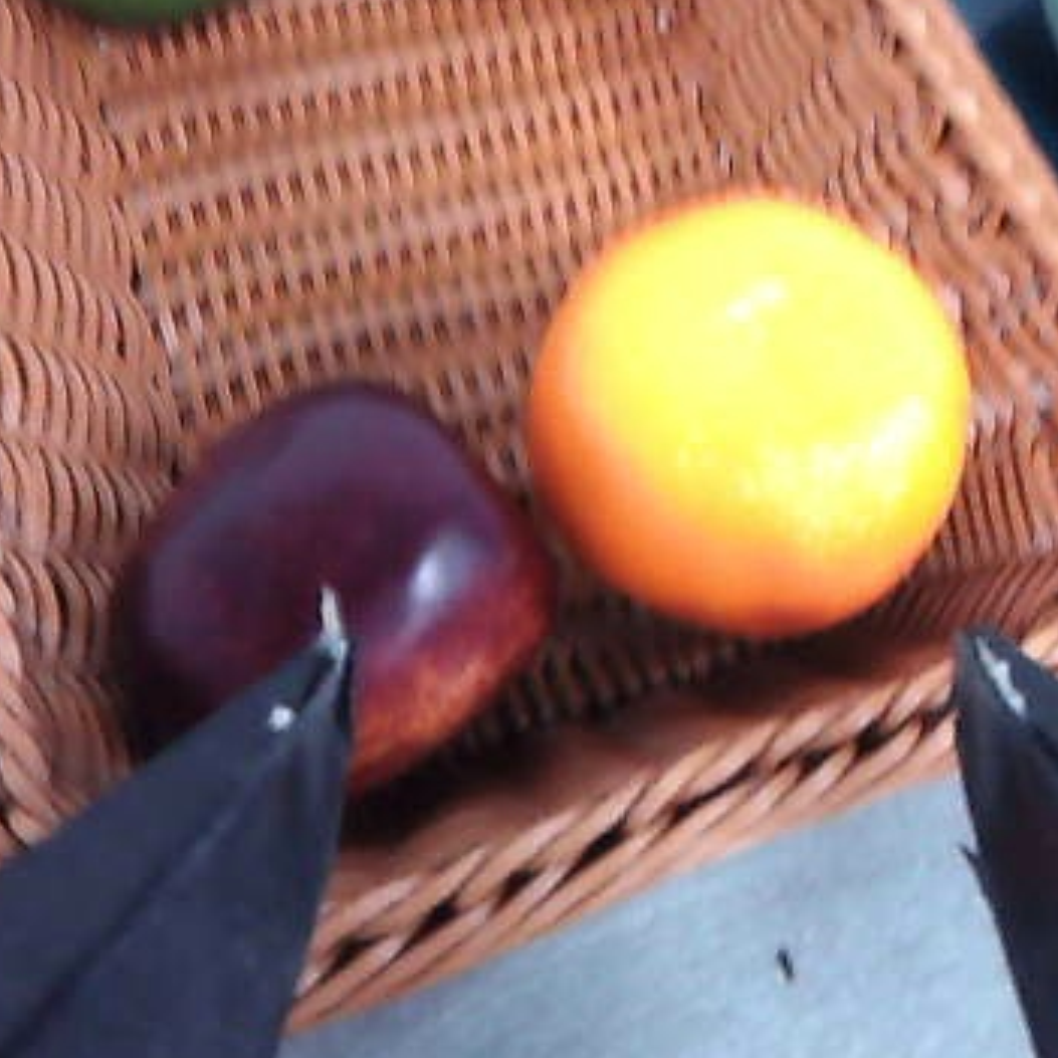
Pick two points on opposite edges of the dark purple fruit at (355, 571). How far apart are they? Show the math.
Actual span ≈ 5.7 cm
Edge pixels: (180, 734), (474, 461)
Span in the image = sqrt((474 - 180)^2 + (734 - 461)^2) = 401 px
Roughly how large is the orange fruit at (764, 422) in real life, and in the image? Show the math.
Actual span ≈ 7.4 cm
Edge pixels: (553, 316), (944, 512)
Span in the image = sqrt((944 - 553)^2 + (512 - 316)^2) = 437 px
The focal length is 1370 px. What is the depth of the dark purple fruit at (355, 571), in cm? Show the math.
Depth = focal length * actual span / span in the image = 1370 * 5.7 / 401 = 19.5 cm
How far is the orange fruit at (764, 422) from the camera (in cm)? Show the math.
Depth = focal length * actual span / span in the image = 1370 * 7.4 / 437 = 23.2 cm
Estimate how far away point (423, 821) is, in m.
0.21
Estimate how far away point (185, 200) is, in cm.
29.3
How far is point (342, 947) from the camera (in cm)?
17.7
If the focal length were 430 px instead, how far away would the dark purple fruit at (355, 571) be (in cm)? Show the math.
Depth = focal length * actual span / span in the image = 430 * 5.7 / 401 = 6.1 cm
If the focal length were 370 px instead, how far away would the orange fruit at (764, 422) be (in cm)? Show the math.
Depth = focal length * actual span / span in the image = 370 * 7.4 / 437 = 6.3 cm
